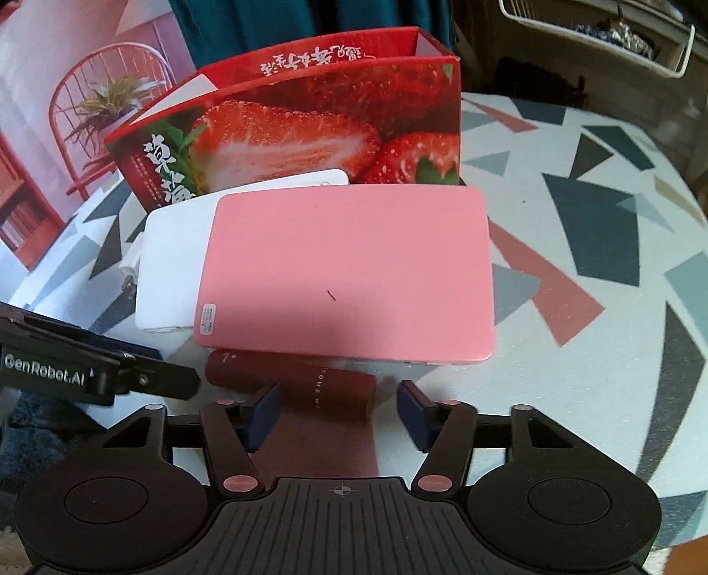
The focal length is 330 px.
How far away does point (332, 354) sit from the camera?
7.50 inches

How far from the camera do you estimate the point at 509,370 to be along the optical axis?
6.94 inches

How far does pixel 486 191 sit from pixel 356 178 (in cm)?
11.7

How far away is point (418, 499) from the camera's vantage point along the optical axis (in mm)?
54

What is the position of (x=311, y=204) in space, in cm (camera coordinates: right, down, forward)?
(-1.8, -6.8, 21.0)

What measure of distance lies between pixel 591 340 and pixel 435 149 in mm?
178

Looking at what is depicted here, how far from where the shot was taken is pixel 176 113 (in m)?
0.200

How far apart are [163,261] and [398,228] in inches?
7.03

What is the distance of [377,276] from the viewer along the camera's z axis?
0.636 feet

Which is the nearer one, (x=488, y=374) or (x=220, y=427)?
(x=220, y=427)

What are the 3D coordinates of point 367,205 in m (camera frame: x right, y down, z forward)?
(0.018, -0.066, 0.204)

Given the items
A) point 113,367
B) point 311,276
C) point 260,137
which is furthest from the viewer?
point 260,137

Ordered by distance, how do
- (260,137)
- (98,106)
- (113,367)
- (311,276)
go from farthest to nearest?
(98,106) → (260,137) → (311,276) → (113,367)

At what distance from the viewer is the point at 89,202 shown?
0.457m

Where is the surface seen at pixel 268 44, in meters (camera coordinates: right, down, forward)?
(-0.122, -0.453, 0.427)

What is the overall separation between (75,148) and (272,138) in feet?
2.925

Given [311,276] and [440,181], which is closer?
[311,276]

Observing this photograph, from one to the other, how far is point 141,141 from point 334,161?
0.550ft

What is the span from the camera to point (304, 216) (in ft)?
0.687

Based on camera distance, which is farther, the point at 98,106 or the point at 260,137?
the point at 98,106

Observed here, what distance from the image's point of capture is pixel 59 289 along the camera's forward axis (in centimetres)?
31.6

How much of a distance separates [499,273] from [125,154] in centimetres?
32.1

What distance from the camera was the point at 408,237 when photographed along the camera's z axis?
0.642ft
